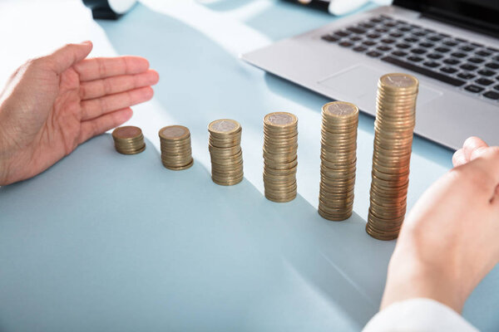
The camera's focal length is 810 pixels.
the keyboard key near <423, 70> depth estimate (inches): 29.6
